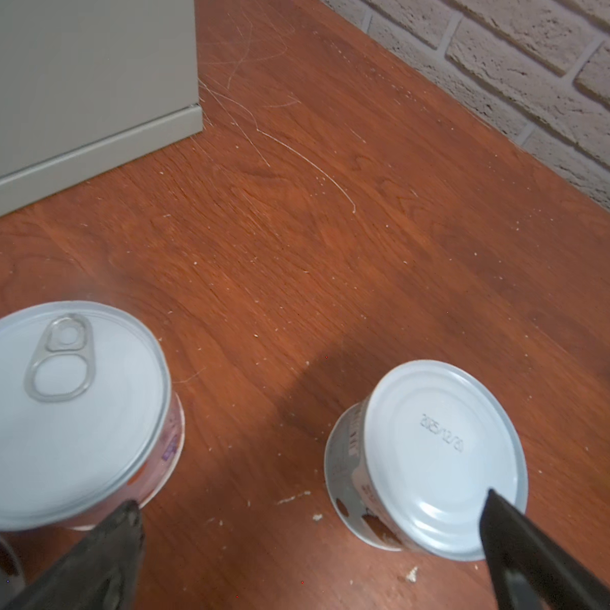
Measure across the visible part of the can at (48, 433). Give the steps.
True size ≈ 7.5 cm
Opposite edges: (45, 303), (51, 523)
Size in pixels = sqrt((51 - 45)^2 + (523 - 303)^2) = 220 px
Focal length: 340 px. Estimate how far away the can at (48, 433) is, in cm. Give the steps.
Distance from the camera = focal length * true size / size in pixels = 340 * 7.5 / 220 = 11.6 cm
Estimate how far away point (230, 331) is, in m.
0.214
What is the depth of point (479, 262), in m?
0.297
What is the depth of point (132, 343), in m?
0.137
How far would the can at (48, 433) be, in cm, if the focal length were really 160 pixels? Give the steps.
Distance from the camera = focal length * true size / size in pixels = 160 * 7.5 / 220 = 5.5 cm
